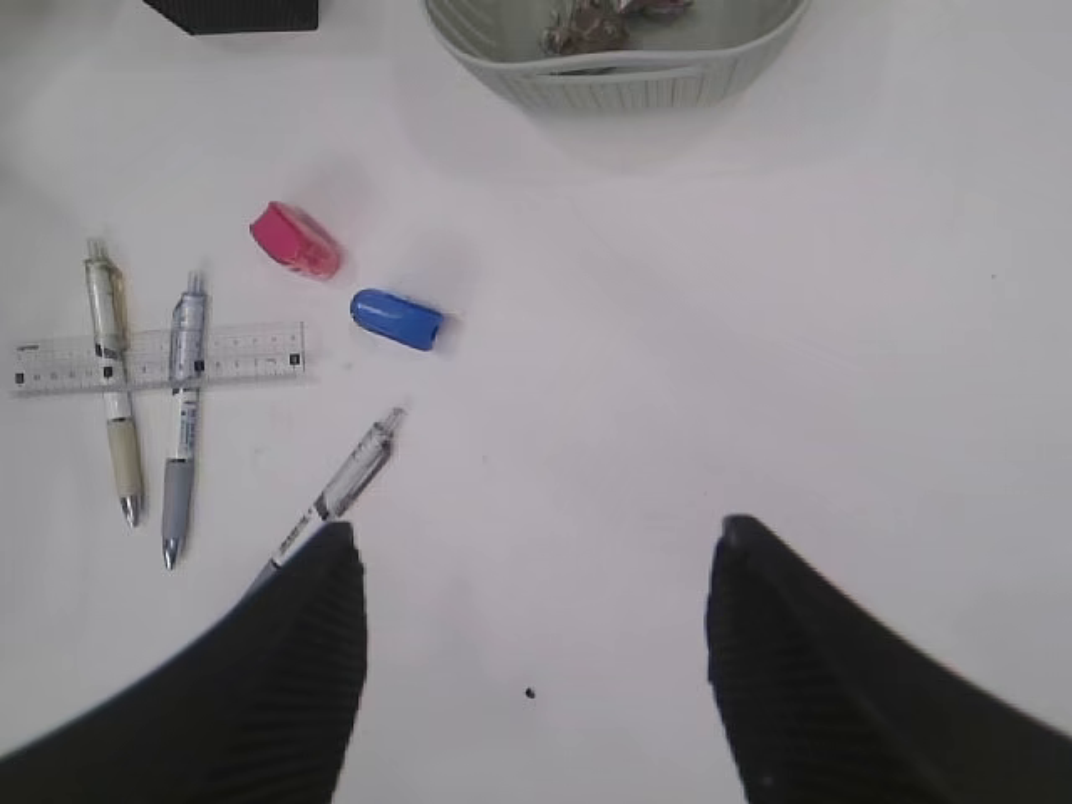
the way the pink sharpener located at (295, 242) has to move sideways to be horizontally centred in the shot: right.
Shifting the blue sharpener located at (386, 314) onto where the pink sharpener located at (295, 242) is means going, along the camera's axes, 4.3 cm to the left, 3.3 cm up and 0.8 cm forward.
